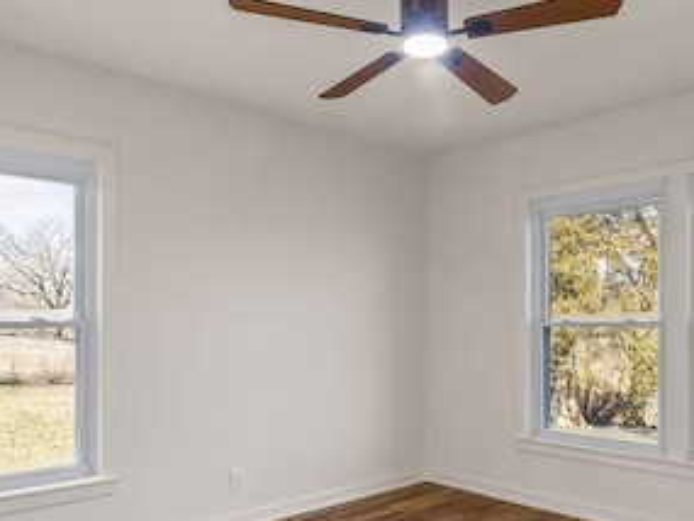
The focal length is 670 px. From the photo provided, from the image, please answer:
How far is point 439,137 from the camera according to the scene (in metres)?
4.81

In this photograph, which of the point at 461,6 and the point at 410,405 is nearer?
the point at 461,6

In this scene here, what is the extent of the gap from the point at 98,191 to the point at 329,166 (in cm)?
156

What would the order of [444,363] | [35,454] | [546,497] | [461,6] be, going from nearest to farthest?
[461,6] < [35,454] < [546,497] < [444,363]

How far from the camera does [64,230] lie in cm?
369

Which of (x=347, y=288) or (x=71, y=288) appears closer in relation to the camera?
(x=71, y=288)

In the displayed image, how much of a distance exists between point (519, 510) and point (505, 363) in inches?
39.6

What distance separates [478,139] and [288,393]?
2209 mm

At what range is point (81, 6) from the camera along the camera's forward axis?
10.3 feet

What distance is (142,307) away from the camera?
12.4 feet

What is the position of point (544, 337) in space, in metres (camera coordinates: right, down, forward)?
(1.38, 0.54, 4.50)

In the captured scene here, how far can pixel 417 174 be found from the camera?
208 inches

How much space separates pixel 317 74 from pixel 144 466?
229 centimetres

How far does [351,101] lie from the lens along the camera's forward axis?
13.5ft

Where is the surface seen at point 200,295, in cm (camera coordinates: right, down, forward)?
(-82, 22, 401)

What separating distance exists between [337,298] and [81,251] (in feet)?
5.41

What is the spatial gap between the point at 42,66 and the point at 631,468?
386 centimetres

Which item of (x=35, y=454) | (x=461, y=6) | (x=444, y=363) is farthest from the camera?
(x=444, y=363)

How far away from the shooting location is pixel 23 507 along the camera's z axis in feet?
10.8

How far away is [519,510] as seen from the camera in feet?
13.8

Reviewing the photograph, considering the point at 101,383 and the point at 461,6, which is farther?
the point at 101,383

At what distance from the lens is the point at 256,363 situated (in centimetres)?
422

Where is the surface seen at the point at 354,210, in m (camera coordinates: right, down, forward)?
(0.08, -0.33, 4.83)
